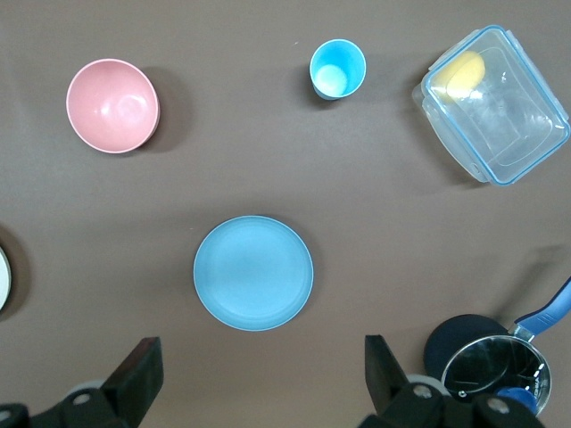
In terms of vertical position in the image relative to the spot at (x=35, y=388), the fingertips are further up.
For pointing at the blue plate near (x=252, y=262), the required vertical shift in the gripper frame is down.
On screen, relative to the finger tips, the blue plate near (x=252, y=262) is higher.
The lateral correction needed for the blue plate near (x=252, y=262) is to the left.
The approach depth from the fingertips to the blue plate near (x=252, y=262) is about 0.42 meters.
